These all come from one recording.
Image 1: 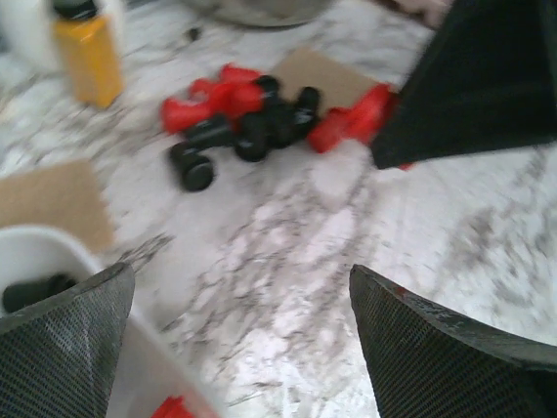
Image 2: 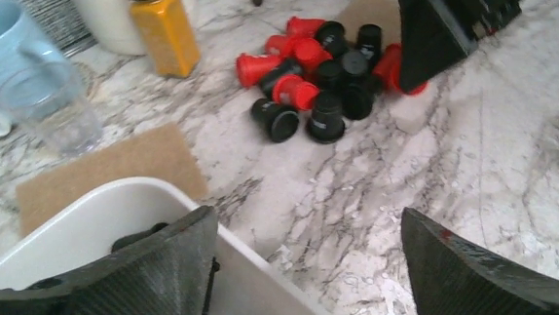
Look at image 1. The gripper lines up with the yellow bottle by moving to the left.
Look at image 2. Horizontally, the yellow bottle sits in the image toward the left.
